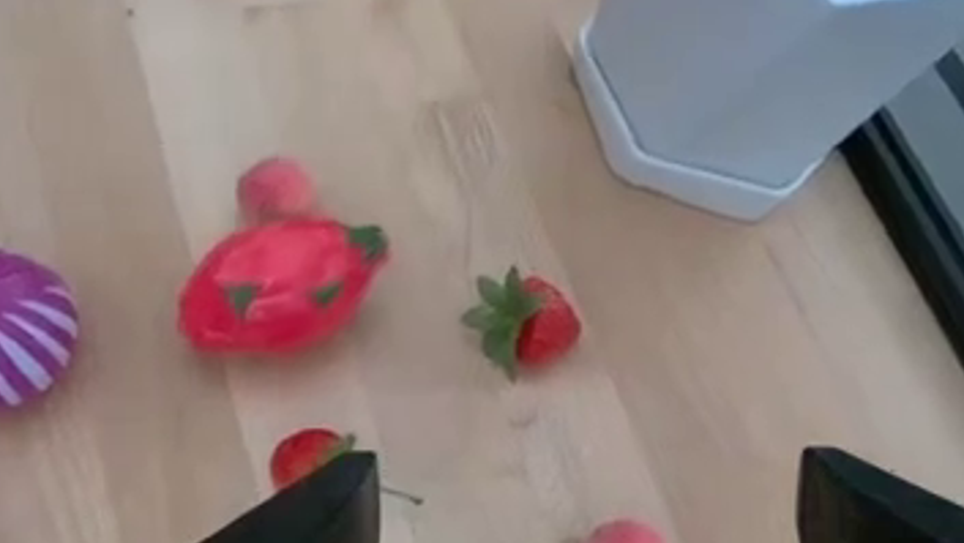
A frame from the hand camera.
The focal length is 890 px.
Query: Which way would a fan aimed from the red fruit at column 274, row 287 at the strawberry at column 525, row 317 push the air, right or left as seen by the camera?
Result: Right.
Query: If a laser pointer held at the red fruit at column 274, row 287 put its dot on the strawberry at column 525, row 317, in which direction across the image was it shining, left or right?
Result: Right.
